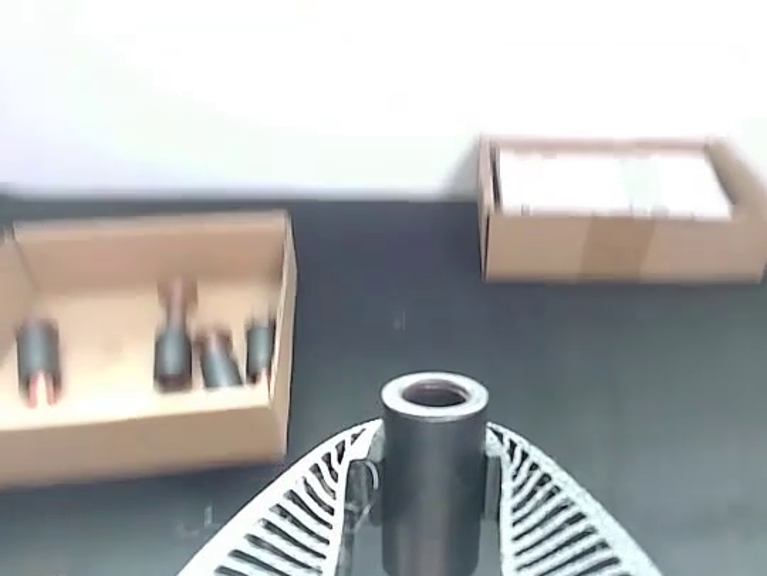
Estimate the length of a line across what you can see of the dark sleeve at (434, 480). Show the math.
Real size ≈ 2.0 cm
Endpoints: (381, 480), (485, 481)
Size in pixels = √((485 − 381)² + (481 − 480)²) = 104 px
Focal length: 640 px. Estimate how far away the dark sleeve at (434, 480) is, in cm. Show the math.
Depth = focal length × real size ÷ size in pixels = 640 × 2.0 ÷ 104 = 12.3 cm
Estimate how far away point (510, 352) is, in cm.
37.1
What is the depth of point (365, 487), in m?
0.118
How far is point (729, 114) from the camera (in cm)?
47.5
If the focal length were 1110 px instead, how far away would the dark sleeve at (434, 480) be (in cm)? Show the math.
Depth = focal length × real size ÷ size in pixels = 1110 × 2.0 ÷ 104 = 21.3 cm
